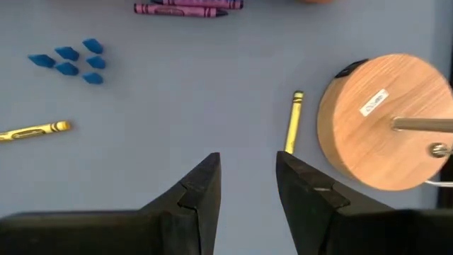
Which way, rightward or leftward in the camera's view, must the yellow crayon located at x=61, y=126 be slid to knock into the wooden disc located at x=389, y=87?

rightward

To crop this photo so the wooden disc stays in but the yellow crayon is cut off, which side should I trim from, right or left?

left

